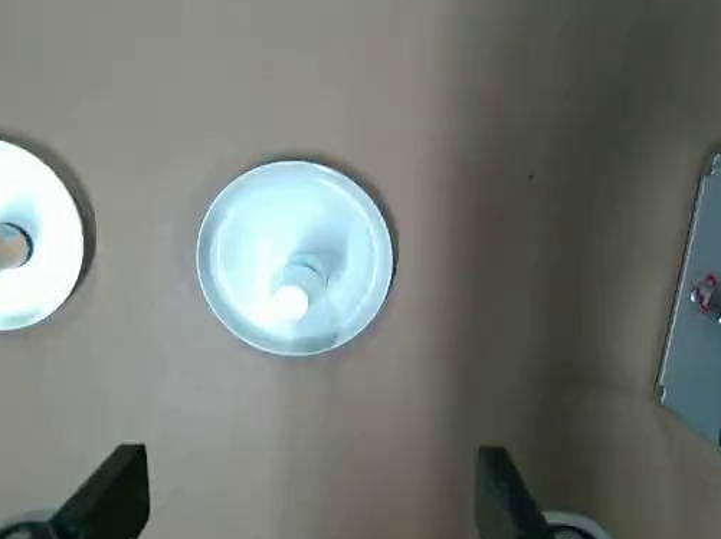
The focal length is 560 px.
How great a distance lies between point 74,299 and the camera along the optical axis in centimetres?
54.8

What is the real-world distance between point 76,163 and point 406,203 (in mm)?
317

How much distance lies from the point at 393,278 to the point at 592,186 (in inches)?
8.07

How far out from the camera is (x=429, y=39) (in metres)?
0.505

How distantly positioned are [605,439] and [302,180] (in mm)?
402

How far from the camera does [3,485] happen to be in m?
0.586

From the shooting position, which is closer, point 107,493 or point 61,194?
point 107,493

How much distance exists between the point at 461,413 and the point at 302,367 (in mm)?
168

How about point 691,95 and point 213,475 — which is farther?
point 213,475

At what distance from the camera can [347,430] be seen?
1.881ft

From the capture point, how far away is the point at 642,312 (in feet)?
1.806

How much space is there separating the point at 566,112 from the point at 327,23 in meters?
0.232

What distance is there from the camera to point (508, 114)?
516 mm

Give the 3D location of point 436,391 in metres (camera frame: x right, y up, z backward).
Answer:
(0.077, -0.124, -0.565)

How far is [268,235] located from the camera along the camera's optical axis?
53.2 cm

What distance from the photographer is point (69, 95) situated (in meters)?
0.513

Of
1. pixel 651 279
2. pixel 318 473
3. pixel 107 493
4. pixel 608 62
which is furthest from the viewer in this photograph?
pixel 318 473

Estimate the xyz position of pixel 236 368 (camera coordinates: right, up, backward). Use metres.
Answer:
(-0.126, -0.101, -0.562)

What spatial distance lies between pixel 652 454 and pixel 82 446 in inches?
23.42

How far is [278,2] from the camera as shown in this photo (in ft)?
1.637

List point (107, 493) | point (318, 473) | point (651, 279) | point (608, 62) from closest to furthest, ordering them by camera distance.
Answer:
point (107, 493) < point (608, 62) < point (651, 279) < point (318, 473)

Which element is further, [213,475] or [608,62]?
[213,475]

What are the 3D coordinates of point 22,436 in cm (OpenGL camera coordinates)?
(-35.9, -17.7, -57.5)
